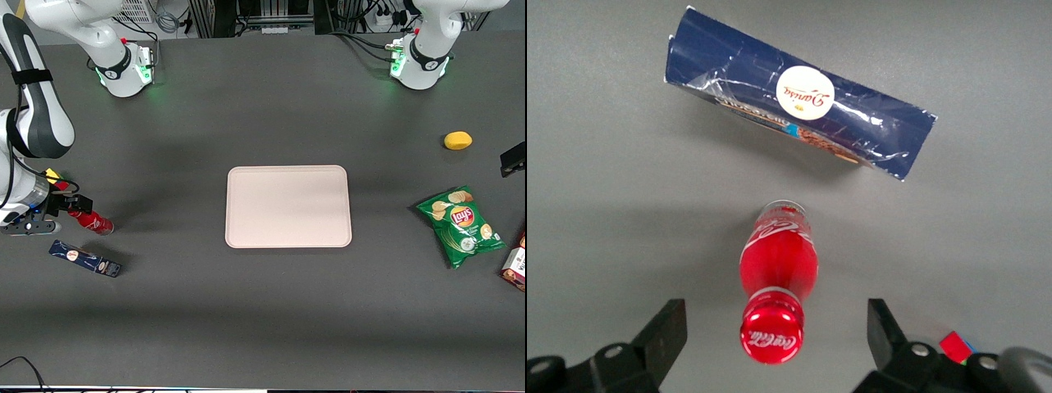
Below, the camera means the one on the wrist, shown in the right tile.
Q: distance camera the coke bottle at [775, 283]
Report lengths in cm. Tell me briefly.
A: It's roughly 16.6 cm from the lens.
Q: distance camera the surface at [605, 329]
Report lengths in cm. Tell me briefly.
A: It's roughly 33.2 cm from the lens.
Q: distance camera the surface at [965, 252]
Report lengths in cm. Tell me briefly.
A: It's roughly 32.4 cm from the lens.
